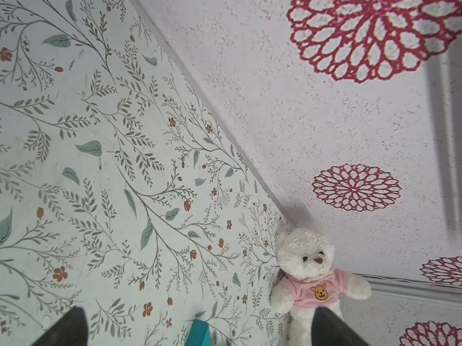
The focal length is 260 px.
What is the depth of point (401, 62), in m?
0.358
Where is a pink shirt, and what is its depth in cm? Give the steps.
Position in the image: (316, 293)
Endpoints: (289, 292), (345, 286)
Span in pixels = √((345 - 289)² + (292 - 286)²) = 56 px
Physical span ≈ 13.4 cm
Depth = focal length × physical span / span in pixels = 260 × 13.4 / 56 = 62.2 cm
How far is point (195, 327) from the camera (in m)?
0.402
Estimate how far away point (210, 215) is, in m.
0.469
